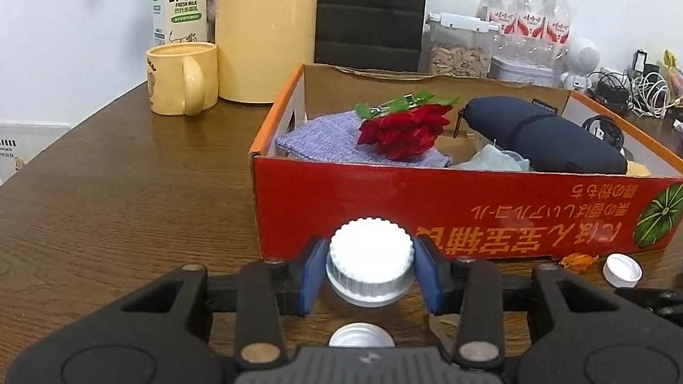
Distance of the red artificial flower at [405, 134] from the lens? (Unit: cm)
~23cm
Which sits in front relative to the camera, the box at [472, 211] or the yellow mug?
the box
How long is the red artificial flower at [405, 134]? (Unit: cm)
~5cm
Distance from the box at [472, 211] to the ridged white cap at [369, 259]? (Unit: cm)
~9cm
How far off is the ridged white cap at [369, 259] from whoever took this picture? (Unit: cm)
~13cm
